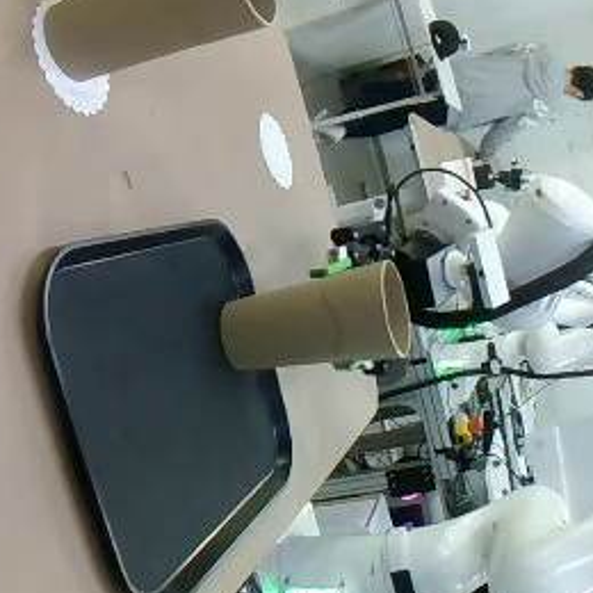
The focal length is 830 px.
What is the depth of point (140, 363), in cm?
61.0
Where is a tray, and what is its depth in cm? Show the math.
Pixel: (183, 439)
Edges: (125, 237), (212, 566)
Apparent size = √((212 − 125)² + (566 − 237)²) = 340 px
Actual size ≈ 26.1 cm
Distance from the camera = focal length × actual size ÷ apparent size = 830 × 26.1 ÷ 340 = 63.7 cm
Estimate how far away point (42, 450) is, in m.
0.485
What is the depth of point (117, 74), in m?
0.656
